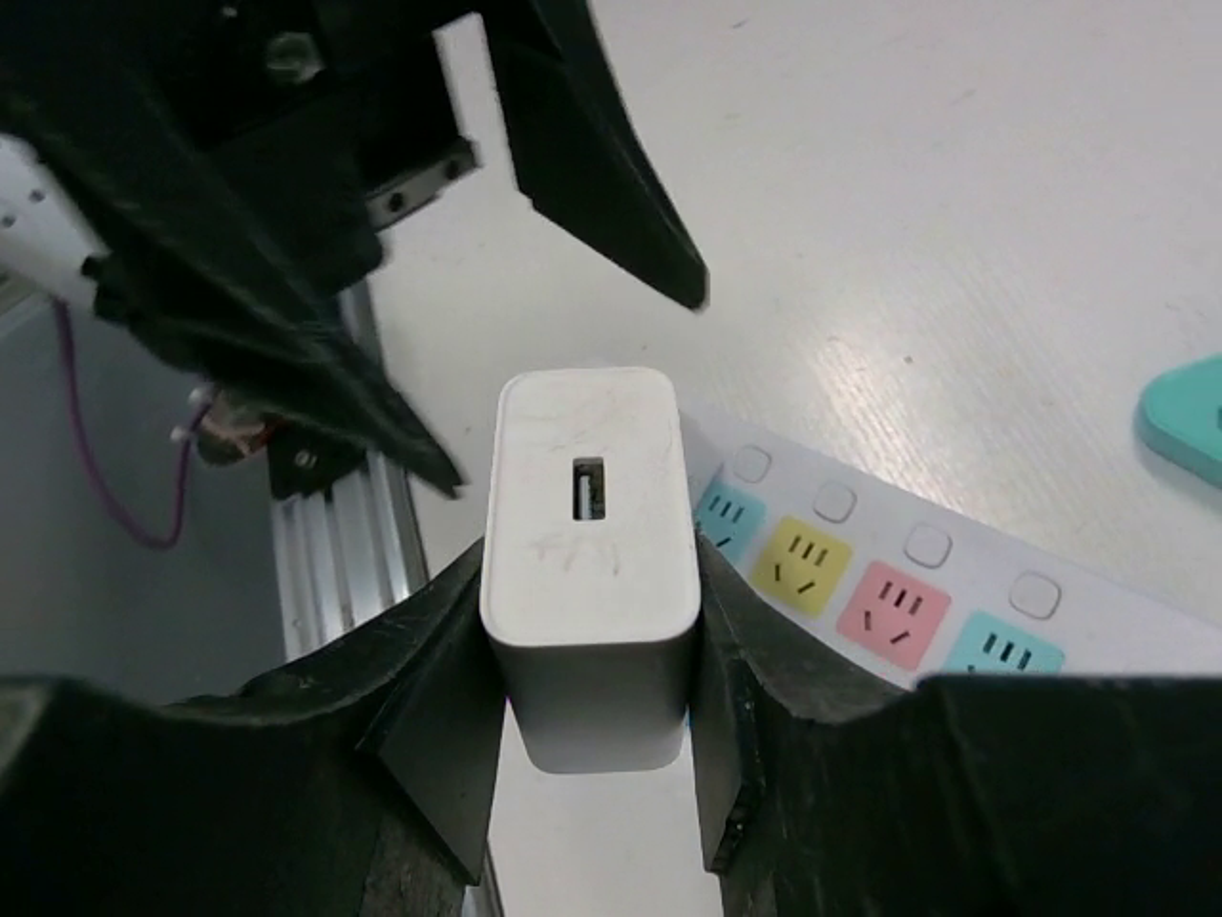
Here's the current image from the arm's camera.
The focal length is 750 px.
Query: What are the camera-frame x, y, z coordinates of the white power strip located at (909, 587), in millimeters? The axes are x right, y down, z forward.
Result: (113, 53, 300)
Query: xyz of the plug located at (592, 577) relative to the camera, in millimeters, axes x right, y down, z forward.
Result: (-5, 18, 108)
